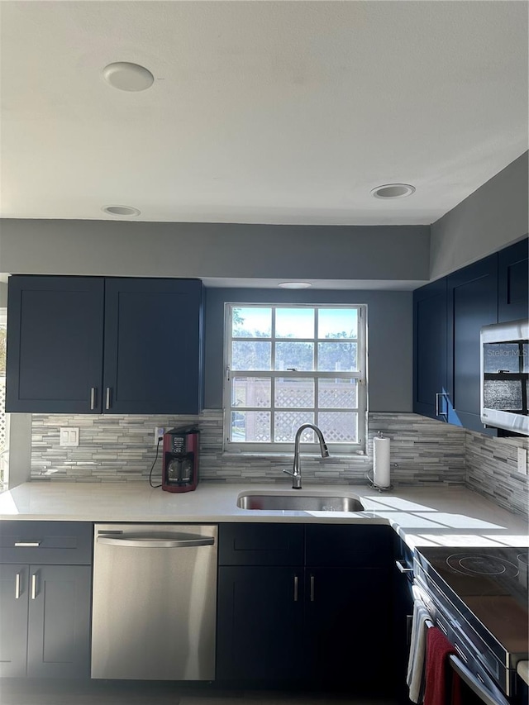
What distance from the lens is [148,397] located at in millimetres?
2645

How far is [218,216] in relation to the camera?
2.50m

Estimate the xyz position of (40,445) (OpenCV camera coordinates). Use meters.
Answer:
(-1.41, 0.58, 2.93)

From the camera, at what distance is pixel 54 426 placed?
2.94 meters

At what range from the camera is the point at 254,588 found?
2312 millimetres

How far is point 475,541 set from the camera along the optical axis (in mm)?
1983

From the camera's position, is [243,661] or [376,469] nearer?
[243,661]

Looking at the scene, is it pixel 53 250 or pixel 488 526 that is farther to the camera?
pixel 53 250

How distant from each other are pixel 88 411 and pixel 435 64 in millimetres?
2281

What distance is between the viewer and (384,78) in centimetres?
127

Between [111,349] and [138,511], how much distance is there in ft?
2.93

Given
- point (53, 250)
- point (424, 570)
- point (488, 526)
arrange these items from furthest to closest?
point (53, 250) → point (488, 526) → point (424, 570)

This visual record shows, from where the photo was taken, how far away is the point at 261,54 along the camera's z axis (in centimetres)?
118

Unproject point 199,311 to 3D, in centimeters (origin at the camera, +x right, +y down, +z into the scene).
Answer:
(-37, -24, 268)

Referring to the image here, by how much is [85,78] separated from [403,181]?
1289mm

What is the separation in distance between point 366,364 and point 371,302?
40 cm

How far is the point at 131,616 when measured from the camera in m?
2.30

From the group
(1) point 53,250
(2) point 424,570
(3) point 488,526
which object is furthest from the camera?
(1) point 53,250

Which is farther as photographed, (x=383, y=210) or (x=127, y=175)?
(x=383, y=210)

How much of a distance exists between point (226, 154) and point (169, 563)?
1.90 meters

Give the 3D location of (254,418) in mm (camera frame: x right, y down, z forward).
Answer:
(-68, 438, 3096)

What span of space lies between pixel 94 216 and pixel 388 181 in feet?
5.06

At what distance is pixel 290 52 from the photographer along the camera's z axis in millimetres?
1173
